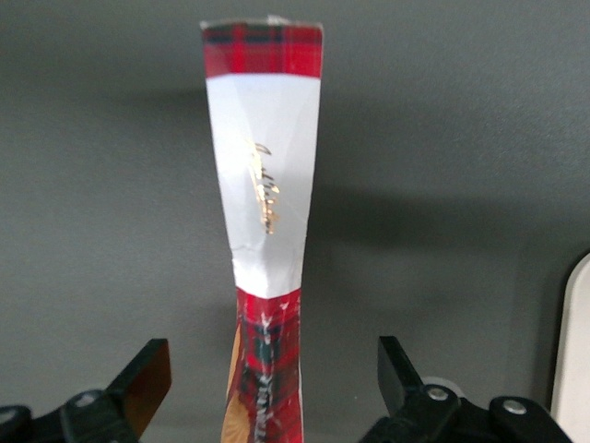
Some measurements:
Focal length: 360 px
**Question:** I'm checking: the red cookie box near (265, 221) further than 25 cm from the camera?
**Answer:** No.

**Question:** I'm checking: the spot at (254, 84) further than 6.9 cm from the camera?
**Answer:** Yes.

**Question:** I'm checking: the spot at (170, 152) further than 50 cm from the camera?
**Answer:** No.

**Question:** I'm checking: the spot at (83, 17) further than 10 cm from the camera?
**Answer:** Yes.

